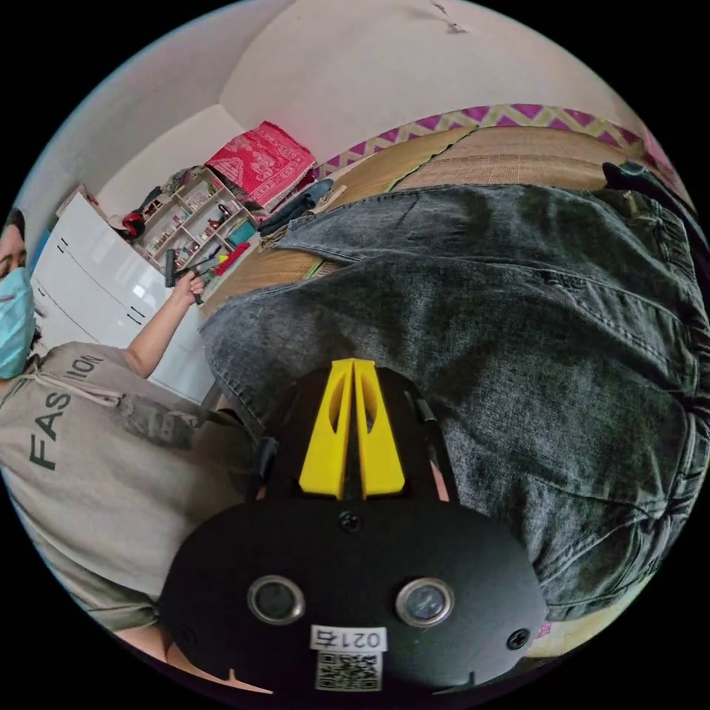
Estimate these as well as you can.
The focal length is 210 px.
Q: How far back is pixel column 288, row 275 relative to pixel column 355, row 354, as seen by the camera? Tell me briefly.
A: Roughly 32.9 cm farther from the camera.
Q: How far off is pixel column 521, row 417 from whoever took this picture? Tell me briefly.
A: Roughly 15.7 cm.
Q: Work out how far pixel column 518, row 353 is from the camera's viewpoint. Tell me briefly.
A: Roughly 17.9 cm from the viewpoint.
